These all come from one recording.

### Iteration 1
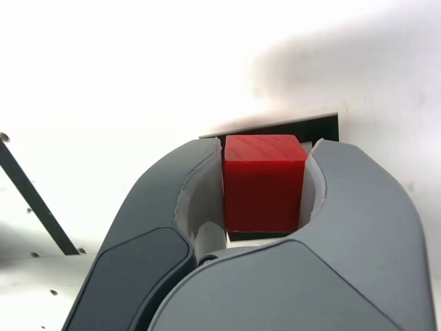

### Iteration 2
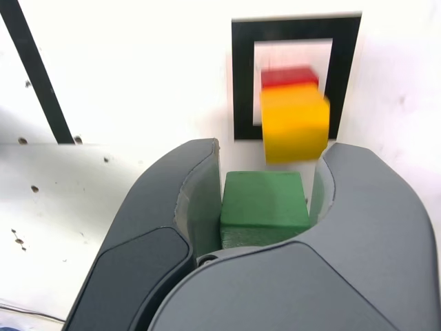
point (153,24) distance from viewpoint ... 22 centimeters.
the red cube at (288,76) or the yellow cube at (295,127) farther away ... The red cube.
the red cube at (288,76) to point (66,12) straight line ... 19 centimeters.
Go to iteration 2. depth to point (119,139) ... 28 centimeters.
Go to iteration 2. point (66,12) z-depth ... 22 centimeters.
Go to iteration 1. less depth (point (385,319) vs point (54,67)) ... Point (385,319).
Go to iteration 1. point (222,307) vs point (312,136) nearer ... Point (222,307).
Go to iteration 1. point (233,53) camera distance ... 17 centimeters.
